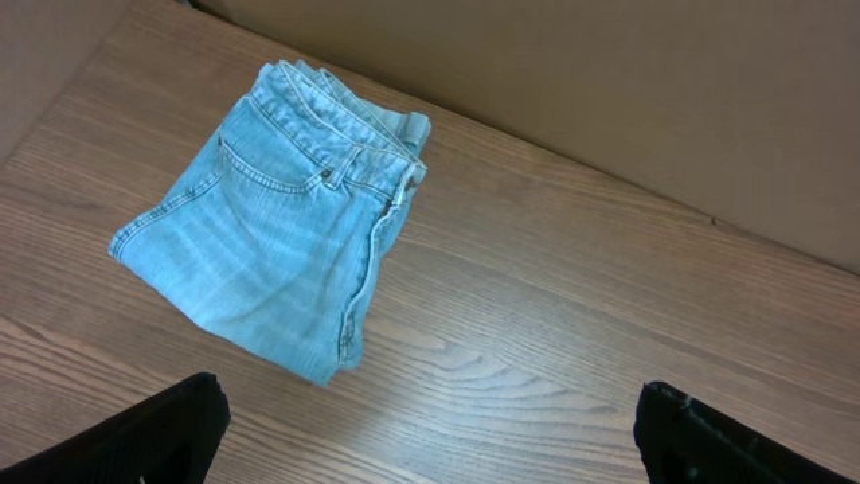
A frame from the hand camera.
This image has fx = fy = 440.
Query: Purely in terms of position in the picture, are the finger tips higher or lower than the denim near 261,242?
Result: Lower.
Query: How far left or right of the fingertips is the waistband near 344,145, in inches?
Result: Left by 3.3 inches.
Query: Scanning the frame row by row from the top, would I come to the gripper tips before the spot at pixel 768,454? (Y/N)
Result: Y.
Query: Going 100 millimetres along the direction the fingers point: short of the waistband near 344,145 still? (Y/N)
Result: Y.
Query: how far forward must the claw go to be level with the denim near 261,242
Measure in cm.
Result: 28.8 centimetres.
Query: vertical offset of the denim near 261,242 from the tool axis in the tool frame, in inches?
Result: Down by 4.1 inches.
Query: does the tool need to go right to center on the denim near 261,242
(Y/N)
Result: N.
